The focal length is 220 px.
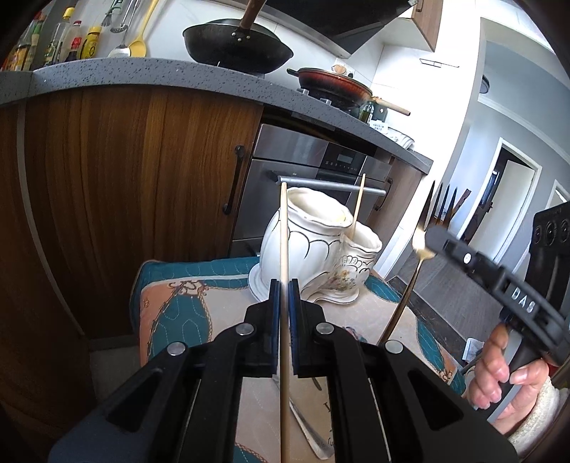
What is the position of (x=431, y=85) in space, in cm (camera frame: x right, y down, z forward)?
(86.1, -85.3, 82.0)

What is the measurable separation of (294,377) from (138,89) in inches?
17.84

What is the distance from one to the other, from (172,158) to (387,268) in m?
1.304

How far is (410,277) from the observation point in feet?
4.998

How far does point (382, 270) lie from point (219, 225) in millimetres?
1145

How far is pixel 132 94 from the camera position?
0.228 metres

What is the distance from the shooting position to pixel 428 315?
3.875 feet

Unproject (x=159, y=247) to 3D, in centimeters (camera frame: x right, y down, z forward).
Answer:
(-26.5, 2.9, 42.0)

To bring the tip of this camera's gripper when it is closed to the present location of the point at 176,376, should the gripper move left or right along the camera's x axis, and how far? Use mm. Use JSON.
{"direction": "left", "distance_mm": 32}

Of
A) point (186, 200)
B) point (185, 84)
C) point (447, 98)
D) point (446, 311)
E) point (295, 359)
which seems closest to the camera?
point (295, 359)

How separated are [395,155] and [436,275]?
1643mm

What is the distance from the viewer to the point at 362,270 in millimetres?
279

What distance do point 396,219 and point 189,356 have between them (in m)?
1.247

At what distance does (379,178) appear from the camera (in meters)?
0.753

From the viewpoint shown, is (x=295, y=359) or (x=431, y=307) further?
(x=431, y=307)

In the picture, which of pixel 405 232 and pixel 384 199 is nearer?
pixel 384 199

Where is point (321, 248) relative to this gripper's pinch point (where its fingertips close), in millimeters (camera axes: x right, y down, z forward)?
(41, -20, 95)

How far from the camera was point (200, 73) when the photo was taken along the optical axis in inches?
9.90

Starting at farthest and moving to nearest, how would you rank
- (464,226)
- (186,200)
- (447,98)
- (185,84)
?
(464,226) → (447,98) → (186,200) → (185,84)

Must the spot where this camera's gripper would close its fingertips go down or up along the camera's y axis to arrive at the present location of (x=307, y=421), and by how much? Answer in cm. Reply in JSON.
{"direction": "down", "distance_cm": 16.1}

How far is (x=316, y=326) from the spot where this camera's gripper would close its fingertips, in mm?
55

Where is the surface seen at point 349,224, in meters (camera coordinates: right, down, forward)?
(0.071, -0.009, 0.225)

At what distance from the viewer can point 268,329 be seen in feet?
0.262

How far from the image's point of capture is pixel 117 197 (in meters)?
0.309

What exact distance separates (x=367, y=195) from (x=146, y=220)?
721 mm

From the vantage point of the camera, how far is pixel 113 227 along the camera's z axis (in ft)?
1.085
